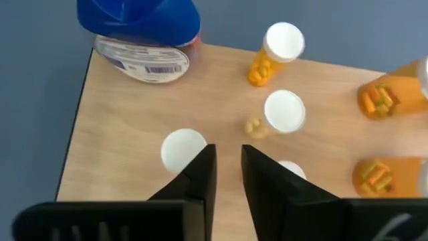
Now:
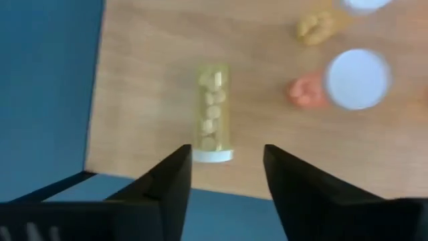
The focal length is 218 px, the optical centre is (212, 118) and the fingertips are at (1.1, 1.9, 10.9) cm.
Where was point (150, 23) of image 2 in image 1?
[122, 120]
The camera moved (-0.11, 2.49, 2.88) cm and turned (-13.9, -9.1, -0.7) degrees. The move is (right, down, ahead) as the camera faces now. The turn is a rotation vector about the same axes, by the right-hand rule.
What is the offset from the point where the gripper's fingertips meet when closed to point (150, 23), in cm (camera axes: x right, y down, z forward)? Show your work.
In image 1: (122, 120)
Lens distortion: small
Corrected for the turn = (122, 120) rotated by (13.9, 9.1, 0.7) degrees = (159, 66)
Parallax in y = 66 − 23 = 43 px
Pixels from centre = 66 − 118 = -52 px
Depth = (focal length × move down − pixels from centre × move ahead) / parallax = (218 × 2.49 − (-52) × 2.88) / 43 = (542.82 − (-149.76)) / 43 = 692.58 / 43 = 16.1 cm
Right of the camera = (x − centre x) × depth / focal length = (150 − 212) × 16.1 / 218 = -4.6 cm
Down from the camera = (y − centre y) × depth / focal length = (23 − 118) × 16.1 / 218 = -7.0 cm
From the fingertips = (right, down, depth) − fingertips = (-4.6, -7.0, 16.1) − (1.1, 1.9, 10.9) = (-5.7, -8.9, 5.2) cm
If I closed now, would that point be between the fingertips? no
